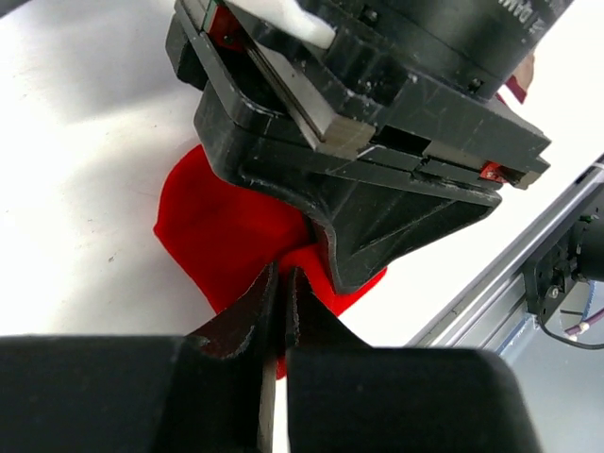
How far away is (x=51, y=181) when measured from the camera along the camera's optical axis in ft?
0.41

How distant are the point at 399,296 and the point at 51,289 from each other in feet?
0.61

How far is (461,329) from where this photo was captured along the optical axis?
0.28 metres

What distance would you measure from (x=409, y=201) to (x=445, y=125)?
4.8cm

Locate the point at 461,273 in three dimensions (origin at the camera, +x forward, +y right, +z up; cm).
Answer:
(27.5, 12.0, -3.3)

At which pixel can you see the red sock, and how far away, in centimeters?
(212, 236), 14.9 centimeters

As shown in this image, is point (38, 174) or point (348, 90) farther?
point (38, 174)

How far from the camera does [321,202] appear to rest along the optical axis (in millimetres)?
93

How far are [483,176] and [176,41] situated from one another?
94 mm

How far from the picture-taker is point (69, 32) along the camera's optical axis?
0.12 meters

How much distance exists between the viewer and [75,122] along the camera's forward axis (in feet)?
0.41

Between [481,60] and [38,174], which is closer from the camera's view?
[481,60]

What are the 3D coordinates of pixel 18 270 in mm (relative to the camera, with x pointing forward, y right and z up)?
(121, -93, -14)

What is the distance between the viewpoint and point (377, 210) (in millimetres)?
120

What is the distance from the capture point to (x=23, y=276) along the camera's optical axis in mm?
121

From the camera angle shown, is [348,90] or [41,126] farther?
[41,126]

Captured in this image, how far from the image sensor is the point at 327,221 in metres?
0.10

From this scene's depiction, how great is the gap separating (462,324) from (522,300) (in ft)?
0.32
